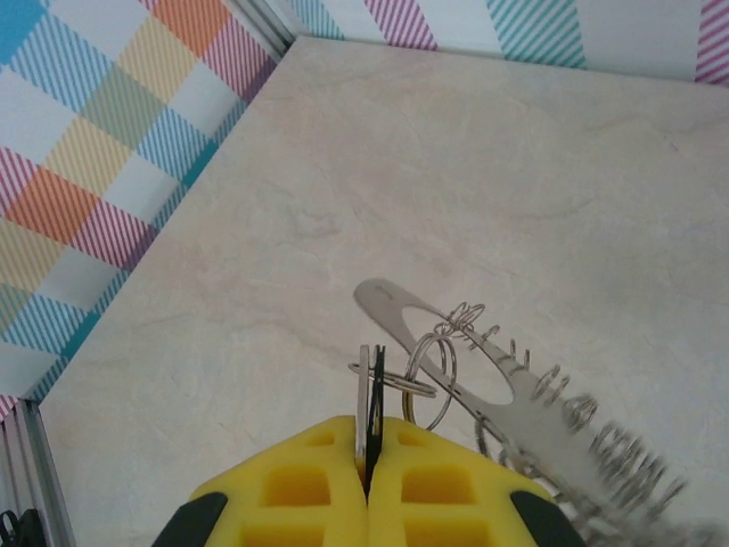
Operator: camera distance: the point at x=417, y=466 less than the point at x=122, y=105? True or false?
Robot: True.
Operator: camera distance: the point at x=325, y=27 less than the point at x=465, y=194? True or false?
Robot: False.
Operator: camera distance: the point at x=443, y=217 less than the point at x=93, y=41? True or false?
Robot: True.
Operator: Find the depth of the point at x=581, y=342. (Unit: millimeters) A rough figure will do.
Robot: About 312 millimetres.
Operator: What is the Euclidean distance between the point at x=122, y=105 and the point at x=581, y=342? (Unit: millimeters) A rough figure will do.
Robot: About 664 millimetres.
